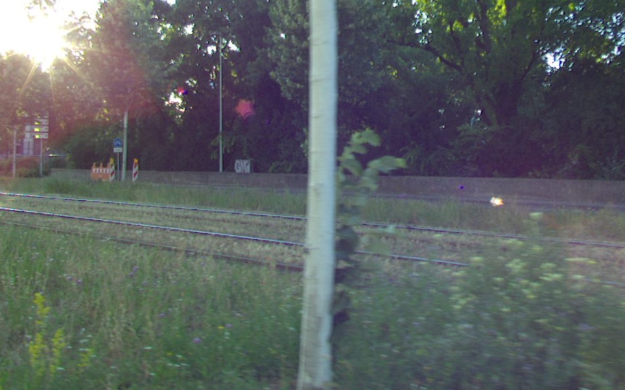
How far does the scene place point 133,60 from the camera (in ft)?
78.5

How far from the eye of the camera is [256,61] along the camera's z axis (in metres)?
32.3

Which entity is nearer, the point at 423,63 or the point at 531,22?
the point at 531,22

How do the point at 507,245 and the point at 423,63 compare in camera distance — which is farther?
the point at 423,63

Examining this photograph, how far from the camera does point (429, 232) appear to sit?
11283 millimetres

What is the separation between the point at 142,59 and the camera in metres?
24.2

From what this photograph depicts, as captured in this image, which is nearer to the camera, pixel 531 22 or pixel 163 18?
pixel 531 22

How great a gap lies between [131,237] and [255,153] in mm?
26173

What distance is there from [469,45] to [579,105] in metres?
5.27

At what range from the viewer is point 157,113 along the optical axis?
40538mm

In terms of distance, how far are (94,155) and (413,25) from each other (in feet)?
102

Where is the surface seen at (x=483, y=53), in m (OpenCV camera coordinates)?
(8.76, -7.01, 32.48)

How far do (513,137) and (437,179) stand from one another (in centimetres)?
380

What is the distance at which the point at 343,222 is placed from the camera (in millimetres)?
13190

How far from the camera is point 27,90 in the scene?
30.5 metres

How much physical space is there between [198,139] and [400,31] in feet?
55.8

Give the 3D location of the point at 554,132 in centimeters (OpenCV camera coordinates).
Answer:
(931, -235, 2476)

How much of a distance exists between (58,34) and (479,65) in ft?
116

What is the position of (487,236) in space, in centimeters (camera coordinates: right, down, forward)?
(287, 65, 1064)

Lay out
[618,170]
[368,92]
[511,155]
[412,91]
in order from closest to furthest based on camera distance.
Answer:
1. [368,92]
2. [618,170]
3. [511,155]
4. [412,91]

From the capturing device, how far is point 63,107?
51.5 metres

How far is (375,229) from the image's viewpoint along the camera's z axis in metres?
12.0

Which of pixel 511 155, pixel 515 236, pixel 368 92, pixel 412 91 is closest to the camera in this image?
pixel 515 236
